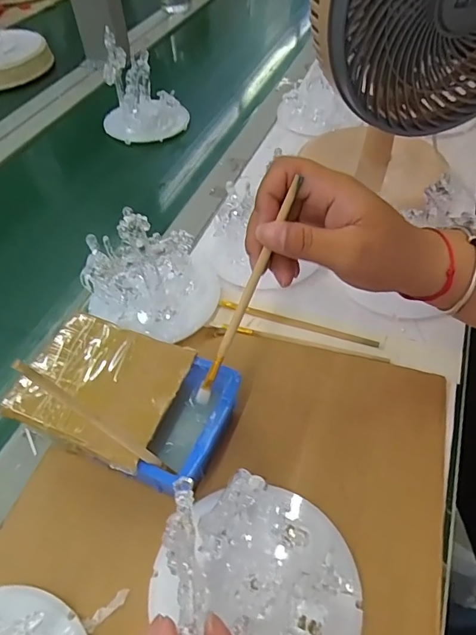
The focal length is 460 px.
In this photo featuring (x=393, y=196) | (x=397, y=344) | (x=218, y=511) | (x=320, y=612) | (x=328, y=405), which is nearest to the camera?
(x=320, y=612)

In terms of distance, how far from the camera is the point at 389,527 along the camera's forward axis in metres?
0.324

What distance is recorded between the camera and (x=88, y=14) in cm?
84.4

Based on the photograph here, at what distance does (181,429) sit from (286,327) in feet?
0.482

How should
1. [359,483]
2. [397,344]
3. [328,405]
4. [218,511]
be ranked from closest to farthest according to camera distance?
1. [218,511]
2. [359,483]
3. [328,405]
4. [397,344]

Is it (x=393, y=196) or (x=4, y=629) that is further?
(x=393, y=196)

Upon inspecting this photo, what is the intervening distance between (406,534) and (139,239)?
29.4 cm

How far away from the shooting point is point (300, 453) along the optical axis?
357 millimetres

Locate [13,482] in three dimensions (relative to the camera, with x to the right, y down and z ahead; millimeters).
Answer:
(-174, 128, 356)

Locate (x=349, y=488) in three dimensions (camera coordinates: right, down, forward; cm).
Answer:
(8.3, 12.6, 34.1)

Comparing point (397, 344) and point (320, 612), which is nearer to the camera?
point (320, 612)

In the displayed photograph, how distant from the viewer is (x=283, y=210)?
10.85 inches

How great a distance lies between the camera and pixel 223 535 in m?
0.302

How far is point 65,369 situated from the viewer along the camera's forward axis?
348 millimetres

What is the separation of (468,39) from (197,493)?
43.3cm

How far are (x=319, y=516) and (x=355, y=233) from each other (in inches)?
7.70

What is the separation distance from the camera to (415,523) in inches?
12.75

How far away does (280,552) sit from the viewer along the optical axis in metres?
0.300

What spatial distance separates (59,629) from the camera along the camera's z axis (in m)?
0.282

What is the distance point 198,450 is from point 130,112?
1.894 ft

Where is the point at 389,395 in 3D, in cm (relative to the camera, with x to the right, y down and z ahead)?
(12.7, 6.6, 38.7)

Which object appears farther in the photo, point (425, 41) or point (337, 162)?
point (337, 162)

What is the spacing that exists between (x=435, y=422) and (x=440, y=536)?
87 mm
